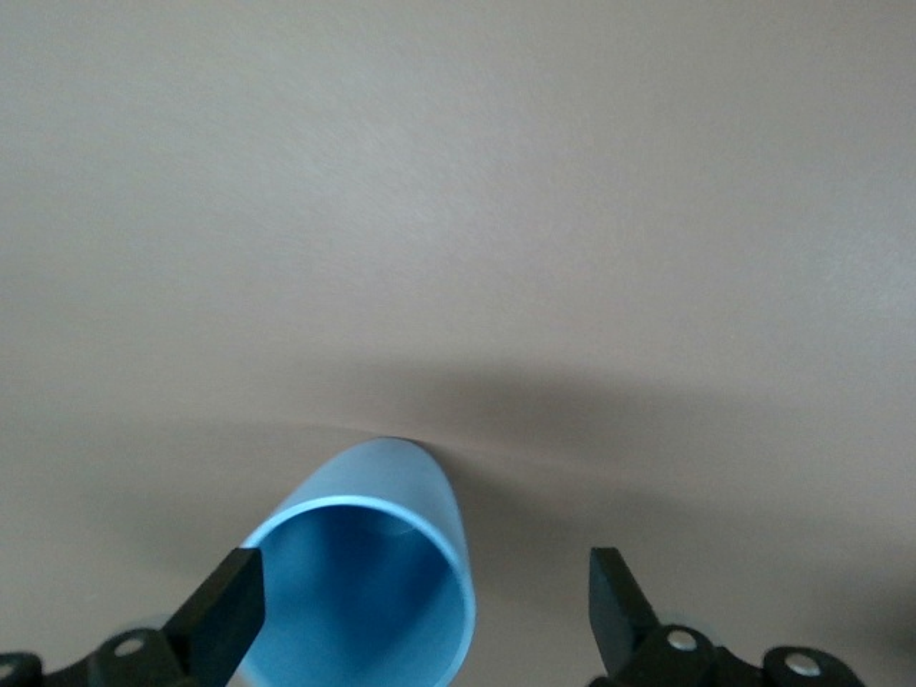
<question>State the distance between the gripper fingertips and the blue cup at x=365, y=573. [cm] Digits only.</question>
<answer>10.2</answer>
